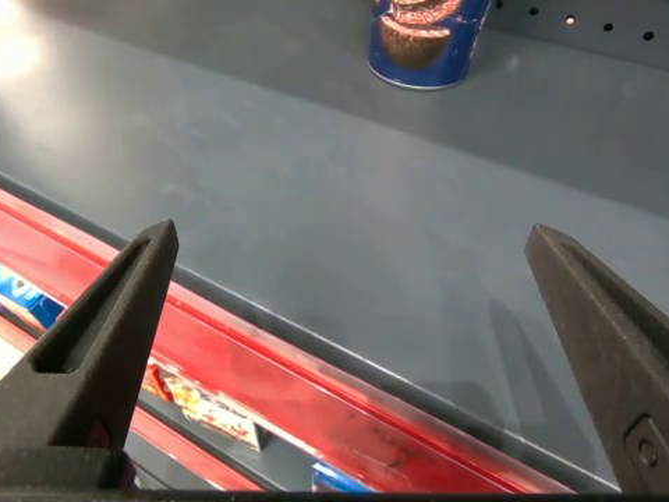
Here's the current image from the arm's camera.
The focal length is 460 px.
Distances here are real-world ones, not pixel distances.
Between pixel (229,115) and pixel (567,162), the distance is 22.8 centimeters.
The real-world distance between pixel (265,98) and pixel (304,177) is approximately 9.1 centimeters.
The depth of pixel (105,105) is 32.0 centimeters.
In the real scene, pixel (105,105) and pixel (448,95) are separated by 24.9 centimeters, point to point.
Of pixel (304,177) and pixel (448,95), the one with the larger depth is pixel (448,95).
